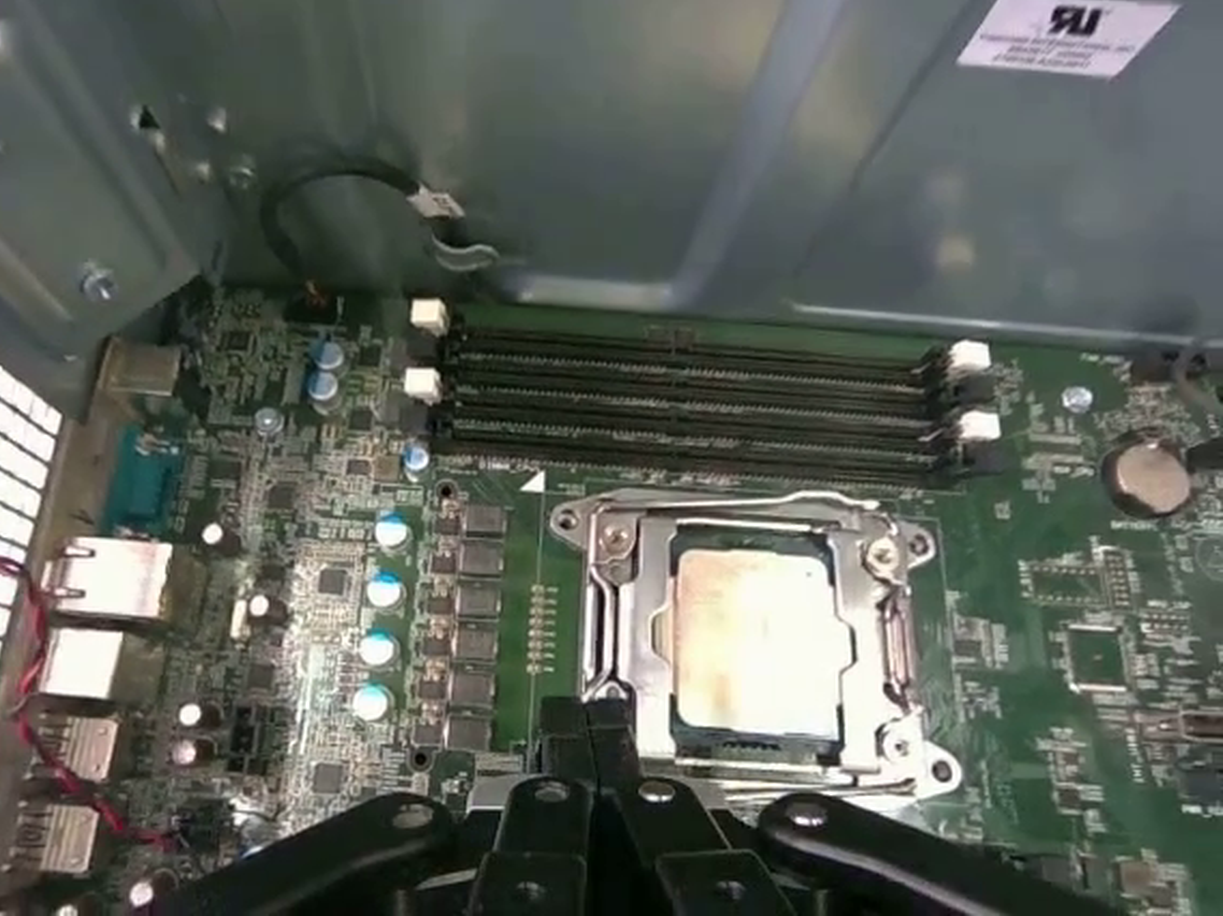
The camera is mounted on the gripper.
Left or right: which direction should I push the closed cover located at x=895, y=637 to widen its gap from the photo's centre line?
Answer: Right.
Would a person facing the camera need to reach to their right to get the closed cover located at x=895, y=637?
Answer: No.
